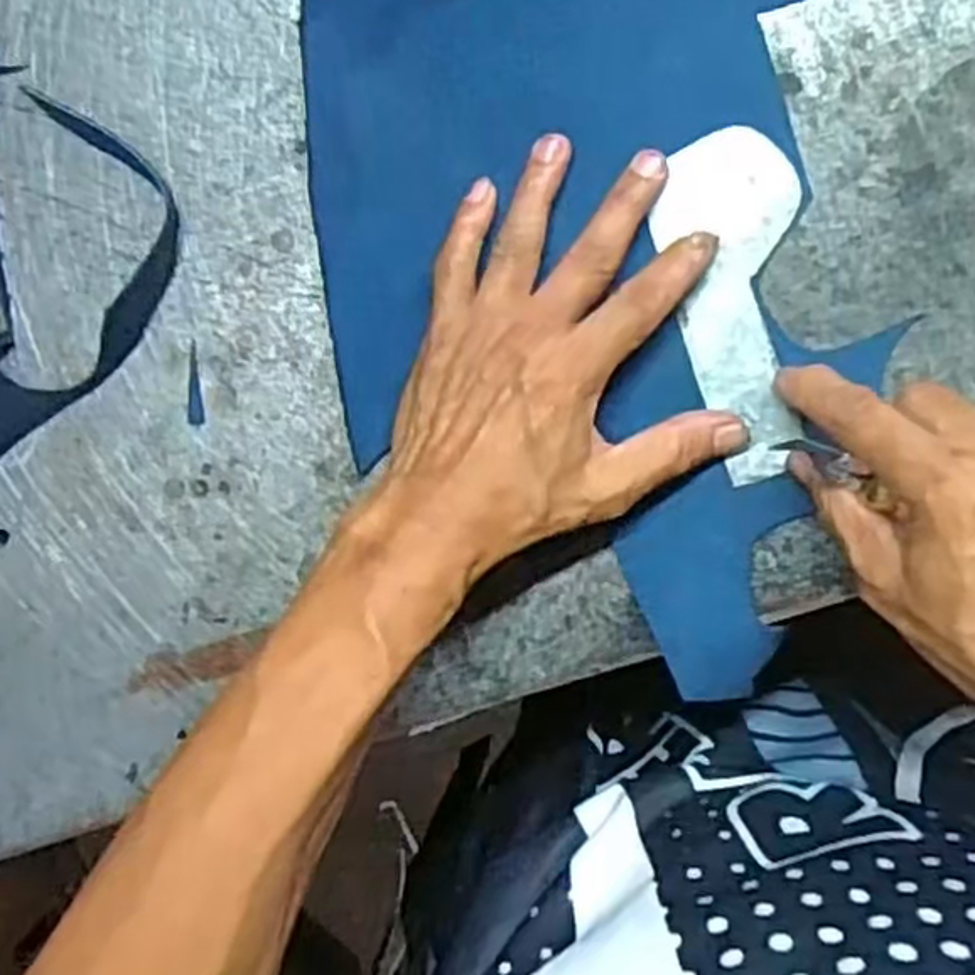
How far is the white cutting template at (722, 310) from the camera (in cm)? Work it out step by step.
Endpoints: (735, 124), (733, 486)
Real size ≈ 14.3 cm
Apparent size = √((735 - 733)² + (486 - 124)²) = 362 px
Focal length ≈ 1030 px
Distance = focal length · real size / apparent size = 1030 · 14.3 / 362 = 40.7 cm
